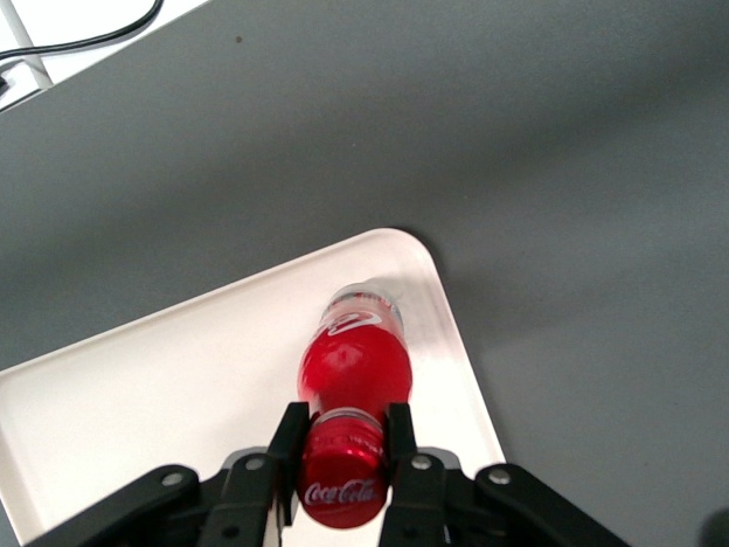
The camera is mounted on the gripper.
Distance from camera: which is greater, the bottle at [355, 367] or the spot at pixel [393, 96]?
the spot at pixel [393, 96]
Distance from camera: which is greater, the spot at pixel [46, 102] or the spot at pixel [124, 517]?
the spot at pixel [46, 102]
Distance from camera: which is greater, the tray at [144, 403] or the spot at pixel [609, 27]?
the tray at [144, 403]
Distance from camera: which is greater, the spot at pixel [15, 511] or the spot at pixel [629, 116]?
the spot at pixel [15, 511]
